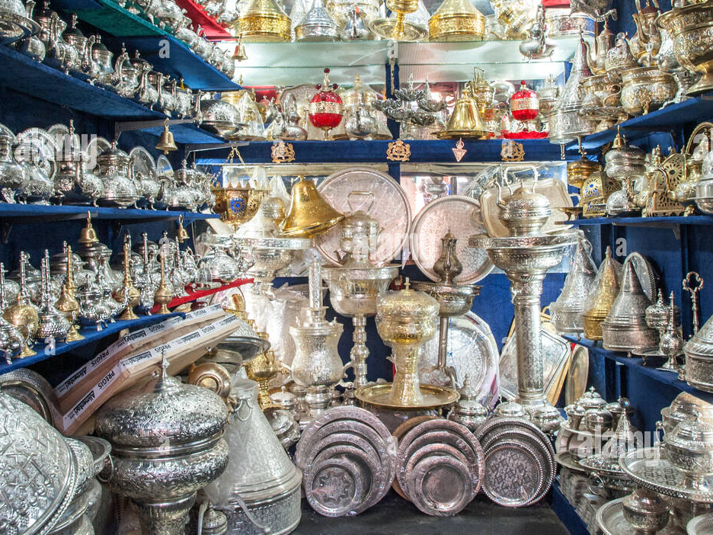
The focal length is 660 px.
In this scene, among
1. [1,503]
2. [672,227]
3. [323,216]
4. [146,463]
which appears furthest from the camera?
[323,216]

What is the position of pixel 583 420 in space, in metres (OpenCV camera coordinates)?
(1.05, 0.70, 2.98)

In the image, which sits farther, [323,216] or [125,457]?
[323,216]

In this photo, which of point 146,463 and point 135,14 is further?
point 135,14

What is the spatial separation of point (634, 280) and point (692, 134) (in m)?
0.65

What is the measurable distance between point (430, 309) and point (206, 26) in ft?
6.64

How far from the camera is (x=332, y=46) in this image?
4171 millimetres

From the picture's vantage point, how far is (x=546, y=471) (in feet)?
10.6

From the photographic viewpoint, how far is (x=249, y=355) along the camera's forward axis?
3.28 m

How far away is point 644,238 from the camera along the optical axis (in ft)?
10.5

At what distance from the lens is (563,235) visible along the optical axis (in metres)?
3.30

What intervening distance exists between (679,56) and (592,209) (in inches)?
49.1

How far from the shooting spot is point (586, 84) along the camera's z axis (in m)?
3.13

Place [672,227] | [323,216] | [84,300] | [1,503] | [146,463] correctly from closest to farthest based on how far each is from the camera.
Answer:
[1,503]
[146,463]
[84,300]
[672,227]
[323,216]

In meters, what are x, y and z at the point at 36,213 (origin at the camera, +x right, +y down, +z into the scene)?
(-1.01, -0.17, 2.16)

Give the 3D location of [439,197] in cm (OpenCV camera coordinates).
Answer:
(55, -47, 441)

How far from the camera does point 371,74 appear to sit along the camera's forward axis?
15.0 feet

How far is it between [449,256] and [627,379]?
47.0 inches

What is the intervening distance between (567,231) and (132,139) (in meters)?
2.30

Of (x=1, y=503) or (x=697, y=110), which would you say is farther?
(x=697, y=110)

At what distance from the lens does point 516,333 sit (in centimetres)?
355

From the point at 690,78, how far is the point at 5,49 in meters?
2.16

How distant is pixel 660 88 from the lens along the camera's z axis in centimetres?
257
